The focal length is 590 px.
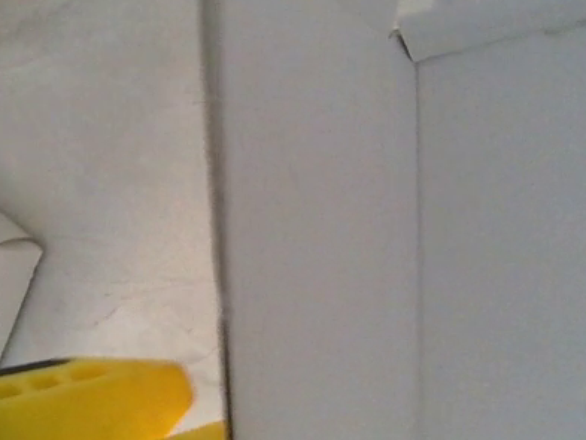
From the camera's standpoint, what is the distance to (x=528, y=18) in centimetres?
21.4

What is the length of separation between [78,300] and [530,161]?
22.2 centimetres

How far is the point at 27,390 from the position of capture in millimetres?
152

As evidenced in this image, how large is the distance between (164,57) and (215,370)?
147mm

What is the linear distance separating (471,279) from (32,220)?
221 millimetres

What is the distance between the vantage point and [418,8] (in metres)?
0.225

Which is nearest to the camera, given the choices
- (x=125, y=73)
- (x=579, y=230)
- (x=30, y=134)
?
(x=579, y=230)

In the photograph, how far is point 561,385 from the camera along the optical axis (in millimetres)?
226

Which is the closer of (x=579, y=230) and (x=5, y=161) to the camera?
(x=579, y=230)

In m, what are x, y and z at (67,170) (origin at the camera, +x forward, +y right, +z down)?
(0.290, -0.114, -0.025)

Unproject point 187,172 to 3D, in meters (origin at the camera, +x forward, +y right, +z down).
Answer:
(0.267, -0.049, -0.022)

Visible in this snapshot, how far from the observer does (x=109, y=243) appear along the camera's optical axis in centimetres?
28.7

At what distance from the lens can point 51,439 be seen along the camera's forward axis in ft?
0.481

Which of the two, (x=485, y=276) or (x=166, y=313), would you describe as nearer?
(x=485, y=276)

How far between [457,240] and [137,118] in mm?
151

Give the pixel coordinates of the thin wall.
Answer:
(315,208)

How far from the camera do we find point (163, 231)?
0.275m

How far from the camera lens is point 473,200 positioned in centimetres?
22.8
